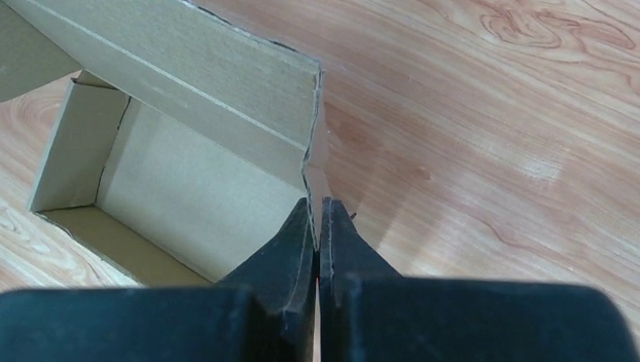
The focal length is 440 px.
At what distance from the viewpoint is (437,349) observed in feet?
0.105

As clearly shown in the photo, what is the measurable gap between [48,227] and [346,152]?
231mm

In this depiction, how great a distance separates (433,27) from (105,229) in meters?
0.250

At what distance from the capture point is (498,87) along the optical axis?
254mm

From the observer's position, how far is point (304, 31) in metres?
0.277

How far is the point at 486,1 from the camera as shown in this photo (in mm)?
253

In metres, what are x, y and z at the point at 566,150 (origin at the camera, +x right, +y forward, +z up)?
(0.139, 0.248, 0.017)

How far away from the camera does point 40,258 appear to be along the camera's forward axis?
1.087ft

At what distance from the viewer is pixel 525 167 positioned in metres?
0.253

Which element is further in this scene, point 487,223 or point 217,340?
point 487,223

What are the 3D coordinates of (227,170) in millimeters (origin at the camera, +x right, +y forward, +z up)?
(-60, 288, 7)

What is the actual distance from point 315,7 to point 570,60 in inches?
6.04

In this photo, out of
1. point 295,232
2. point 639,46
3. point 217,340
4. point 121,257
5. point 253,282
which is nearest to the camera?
point 217,340

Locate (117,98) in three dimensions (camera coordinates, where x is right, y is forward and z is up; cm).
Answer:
(-13.5, 29.1, 5.6)

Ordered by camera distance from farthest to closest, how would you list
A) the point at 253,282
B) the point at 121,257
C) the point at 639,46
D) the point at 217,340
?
the point at 121,257, the point at 639,46, the point at 253,282, the point at 217,340

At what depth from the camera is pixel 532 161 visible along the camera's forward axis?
0.827ft

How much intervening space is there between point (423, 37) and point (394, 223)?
0.114 metres

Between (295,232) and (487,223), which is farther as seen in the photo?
(487,223)

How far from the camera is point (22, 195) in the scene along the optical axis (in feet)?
1.090

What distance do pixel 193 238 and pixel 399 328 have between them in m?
0.283

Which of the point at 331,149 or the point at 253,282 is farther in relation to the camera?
the point at 331,149

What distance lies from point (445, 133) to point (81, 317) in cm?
24.9

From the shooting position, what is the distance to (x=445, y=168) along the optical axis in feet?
0.863
